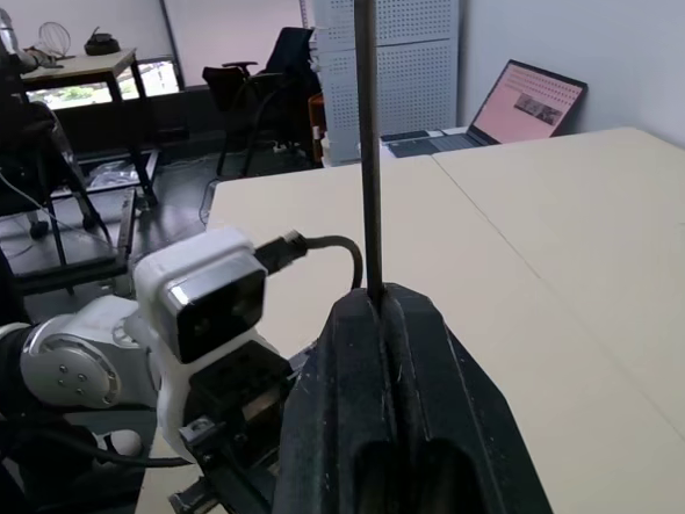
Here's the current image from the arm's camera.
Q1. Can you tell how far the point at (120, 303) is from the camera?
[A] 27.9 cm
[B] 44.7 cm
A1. A

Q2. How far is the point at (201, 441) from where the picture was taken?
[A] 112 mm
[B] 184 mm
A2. B

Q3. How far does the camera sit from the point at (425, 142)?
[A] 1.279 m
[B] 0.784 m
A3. A

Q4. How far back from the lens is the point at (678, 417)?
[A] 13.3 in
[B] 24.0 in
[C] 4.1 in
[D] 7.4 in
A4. A

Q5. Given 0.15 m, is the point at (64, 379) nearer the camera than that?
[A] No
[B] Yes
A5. A

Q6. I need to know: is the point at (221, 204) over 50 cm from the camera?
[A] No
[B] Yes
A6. B

